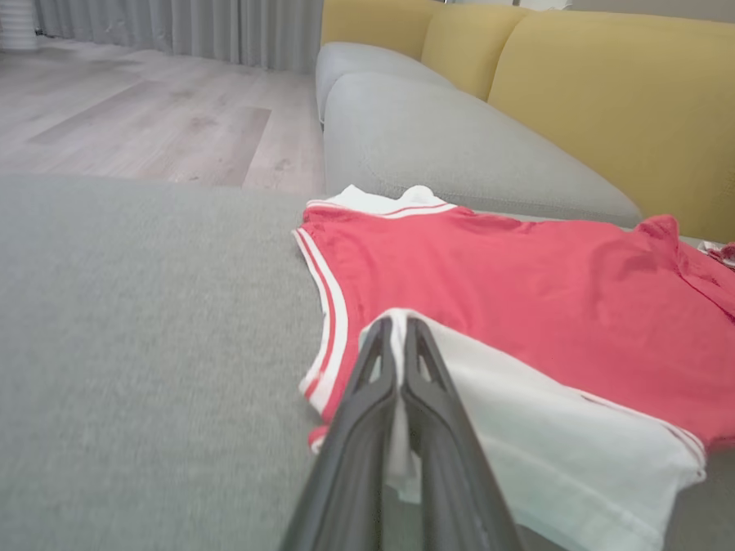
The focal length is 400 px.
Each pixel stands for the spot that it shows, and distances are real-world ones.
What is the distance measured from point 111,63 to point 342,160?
100.90 inches

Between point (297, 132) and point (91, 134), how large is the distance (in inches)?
31.84

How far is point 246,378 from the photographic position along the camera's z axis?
20.6 centimetres

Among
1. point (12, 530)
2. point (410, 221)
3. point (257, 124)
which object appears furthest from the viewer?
point (257, 124)

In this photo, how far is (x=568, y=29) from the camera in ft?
3.625

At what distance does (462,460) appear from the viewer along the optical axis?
65 millimetres

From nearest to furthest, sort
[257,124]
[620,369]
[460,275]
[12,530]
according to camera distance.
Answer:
[12,530], [620,369], [460,275], [257,124]

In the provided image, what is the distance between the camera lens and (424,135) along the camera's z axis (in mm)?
780

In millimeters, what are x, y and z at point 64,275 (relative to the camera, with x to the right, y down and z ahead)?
(-188, 0, 258)

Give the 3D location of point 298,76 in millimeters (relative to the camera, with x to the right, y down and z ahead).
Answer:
(-526, -1541, 3203)

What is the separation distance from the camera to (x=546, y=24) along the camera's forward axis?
1.230 m

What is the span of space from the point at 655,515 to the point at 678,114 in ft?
2.823

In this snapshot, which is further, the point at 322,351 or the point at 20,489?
the point at 322,351

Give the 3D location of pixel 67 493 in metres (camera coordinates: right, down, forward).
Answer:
(-0.117, 0.085, 0.154)

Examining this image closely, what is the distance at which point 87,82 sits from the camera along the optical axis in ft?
6.996

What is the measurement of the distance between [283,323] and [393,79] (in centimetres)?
129.2

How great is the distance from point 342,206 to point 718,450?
332 mm

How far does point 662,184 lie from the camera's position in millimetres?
728

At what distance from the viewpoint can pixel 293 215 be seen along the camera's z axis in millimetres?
374

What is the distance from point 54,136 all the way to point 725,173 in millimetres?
1920

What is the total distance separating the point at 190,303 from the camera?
0.815 ft

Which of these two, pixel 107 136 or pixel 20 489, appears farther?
pixel 107 136

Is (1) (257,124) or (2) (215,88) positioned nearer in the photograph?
(1) (257,124)
